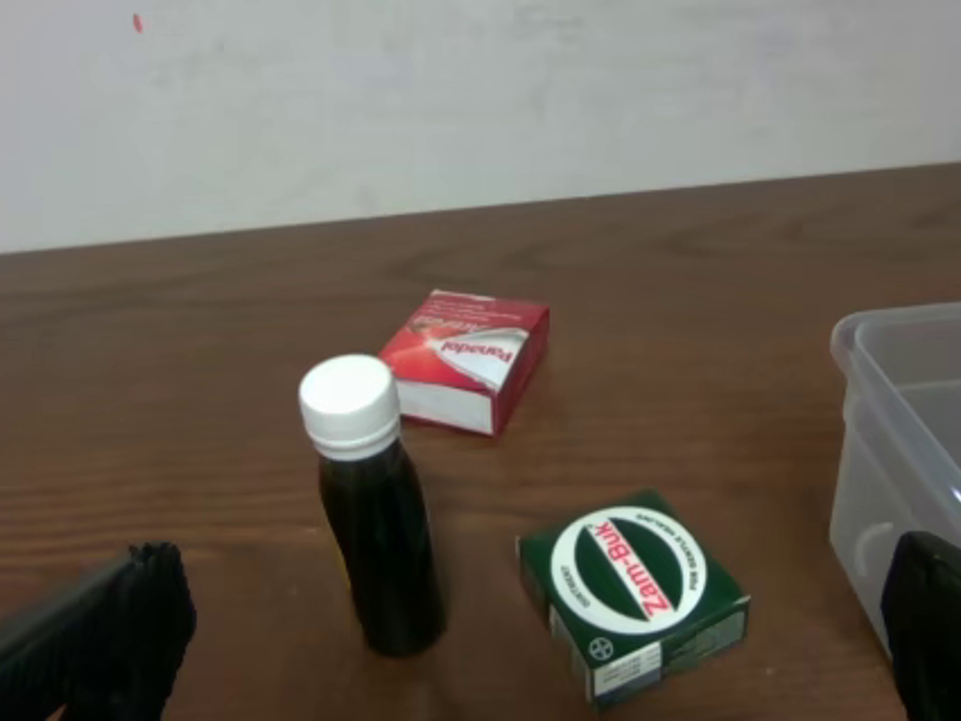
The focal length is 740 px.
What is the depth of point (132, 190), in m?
0.586
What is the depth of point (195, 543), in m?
0.322
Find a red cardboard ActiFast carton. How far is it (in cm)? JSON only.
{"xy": [464, 349], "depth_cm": 37.7}
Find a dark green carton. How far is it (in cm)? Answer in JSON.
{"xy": [641, 604], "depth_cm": 25.0}
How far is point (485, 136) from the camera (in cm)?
58.2
